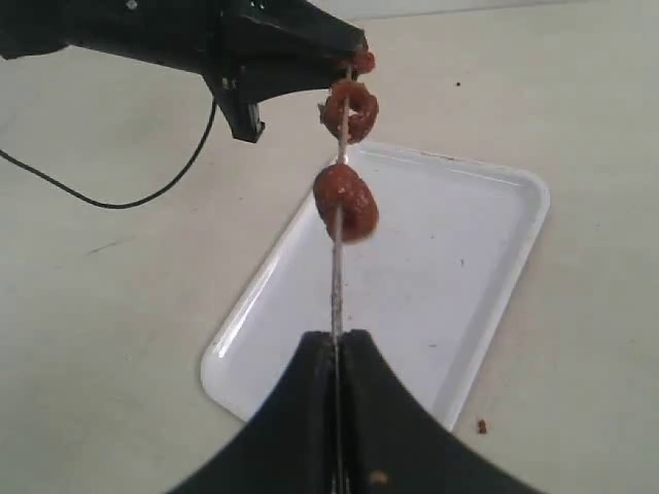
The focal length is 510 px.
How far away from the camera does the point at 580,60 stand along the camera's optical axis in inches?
17.47

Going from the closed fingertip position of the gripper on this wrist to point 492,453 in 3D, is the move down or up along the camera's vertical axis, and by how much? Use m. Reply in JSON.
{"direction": "down", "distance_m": 0.100}

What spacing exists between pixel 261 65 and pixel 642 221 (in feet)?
0.894

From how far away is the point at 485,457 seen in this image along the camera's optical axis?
30.2cm

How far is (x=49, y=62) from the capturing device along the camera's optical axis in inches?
33.18

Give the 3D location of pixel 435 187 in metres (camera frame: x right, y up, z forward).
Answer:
(0.089, 0.032, 0.421)

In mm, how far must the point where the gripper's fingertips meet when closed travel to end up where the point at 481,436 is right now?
229

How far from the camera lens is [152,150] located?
59.9 cm

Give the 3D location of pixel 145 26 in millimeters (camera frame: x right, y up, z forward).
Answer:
(-95, 104, 266)

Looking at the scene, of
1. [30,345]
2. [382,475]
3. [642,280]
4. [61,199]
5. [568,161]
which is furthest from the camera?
[61,199]

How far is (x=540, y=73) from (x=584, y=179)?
0.124 meters

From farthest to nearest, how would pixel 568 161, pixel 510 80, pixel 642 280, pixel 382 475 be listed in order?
1. pixel 510 80
2. pixel 568 161
3. pixel 642 280
4. pixel 382 475

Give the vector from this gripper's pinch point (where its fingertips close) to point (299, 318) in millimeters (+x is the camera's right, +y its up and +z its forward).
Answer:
(-24, -39, 279)

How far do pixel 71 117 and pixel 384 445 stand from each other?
2.487ft

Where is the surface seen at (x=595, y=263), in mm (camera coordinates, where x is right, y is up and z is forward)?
(179, -25, 341)

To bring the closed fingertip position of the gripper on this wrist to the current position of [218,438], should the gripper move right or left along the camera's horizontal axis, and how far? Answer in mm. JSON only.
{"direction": "left", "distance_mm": 80}

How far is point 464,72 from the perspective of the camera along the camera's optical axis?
48.6 cm

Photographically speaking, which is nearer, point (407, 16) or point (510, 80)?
point (510, 80)

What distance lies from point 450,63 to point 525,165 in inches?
5.99

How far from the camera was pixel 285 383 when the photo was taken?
9.2 cm

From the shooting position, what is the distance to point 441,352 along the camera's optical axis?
0.344 metres

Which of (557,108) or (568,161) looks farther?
(557,108)

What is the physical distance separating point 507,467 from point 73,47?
2.851 ft

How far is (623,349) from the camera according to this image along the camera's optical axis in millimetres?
307

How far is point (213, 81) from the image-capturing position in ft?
0.915

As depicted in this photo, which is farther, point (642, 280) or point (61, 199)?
point (61, 199)

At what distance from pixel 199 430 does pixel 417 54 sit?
40.7 centimetres
